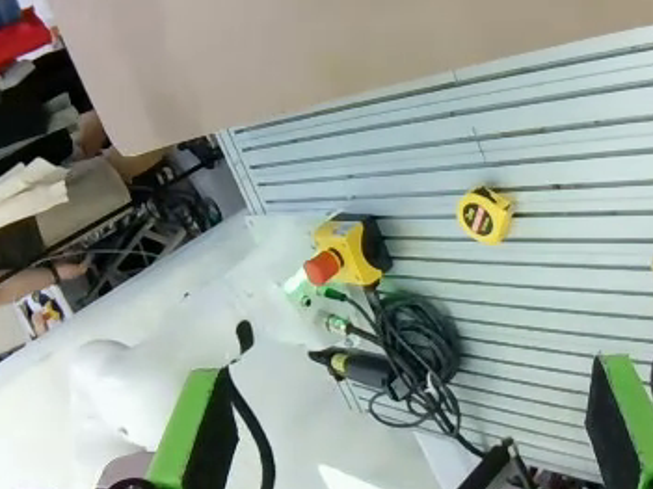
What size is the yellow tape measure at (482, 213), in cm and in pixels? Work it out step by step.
True size ≈ 6.0 cm
Endpoints: (459, 202), (508, 226)
Size in the image = sqrt((508 - 459)^2 + (226 - 202)^2) = 55 px
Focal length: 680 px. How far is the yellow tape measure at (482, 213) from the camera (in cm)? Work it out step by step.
Depth = focal length * true size / size in the image = 680 * 6.0 / 55 = 74.2 cm
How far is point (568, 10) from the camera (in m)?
0.396
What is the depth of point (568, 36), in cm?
40.6
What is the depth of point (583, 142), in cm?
60.3
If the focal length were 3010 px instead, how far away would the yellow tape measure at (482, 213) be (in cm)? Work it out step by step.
Depth = focal length * true size / size in the image = 3010 * 6.0 / 55 = 328.4 cm
